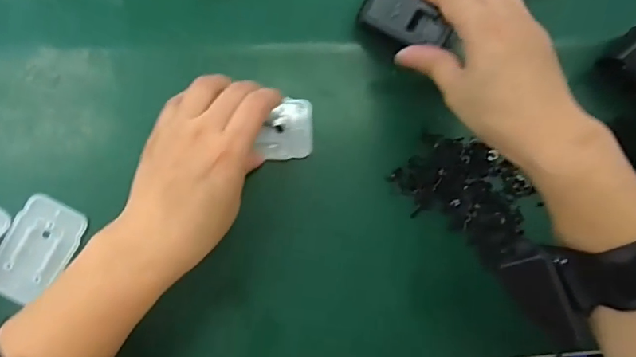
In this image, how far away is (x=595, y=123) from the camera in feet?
0.893

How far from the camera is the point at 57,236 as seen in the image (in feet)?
1.002

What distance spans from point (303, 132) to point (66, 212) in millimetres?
176

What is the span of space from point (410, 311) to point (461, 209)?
0.087 m

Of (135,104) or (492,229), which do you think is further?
(492,229)

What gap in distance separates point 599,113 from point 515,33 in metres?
0.161

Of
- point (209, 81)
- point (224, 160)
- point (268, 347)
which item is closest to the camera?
point (224, 160)

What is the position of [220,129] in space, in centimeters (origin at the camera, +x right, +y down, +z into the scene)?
(-5.8, -2.9, 27.4)

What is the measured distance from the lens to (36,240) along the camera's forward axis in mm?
301

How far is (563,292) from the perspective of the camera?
0.292 meters

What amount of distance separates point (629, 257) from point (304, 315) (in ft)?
0.642

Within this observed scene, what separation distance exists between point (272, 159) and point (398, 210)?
10.1 centimetres

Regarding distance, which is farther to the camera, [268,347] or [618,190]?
[268,347]

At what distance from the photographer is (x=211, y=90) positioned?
11.48 inches

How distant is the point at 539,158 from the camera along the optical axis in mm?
281

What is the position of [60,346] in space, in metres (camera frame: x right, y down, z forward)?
(-0.136, 0.089, 0.234)

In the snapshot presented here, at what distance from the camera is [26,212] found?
302 millimetres

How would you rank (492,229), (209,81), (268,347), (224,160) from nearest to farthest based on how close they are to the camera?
1. (224,160)
2. (209,81)
3. (268,347)
4. (492,229)

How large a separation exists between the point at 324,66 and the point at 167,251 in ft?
0.607

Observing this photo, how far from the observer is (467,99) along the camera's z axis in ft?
0.985

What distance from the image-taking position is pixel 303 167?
0.348 m

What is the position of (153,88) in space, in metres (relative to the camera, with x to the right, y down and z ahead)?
(-0.121, -0.066, 0.337)

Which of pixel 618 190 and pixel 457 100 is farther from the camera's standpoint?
pixel 457 100
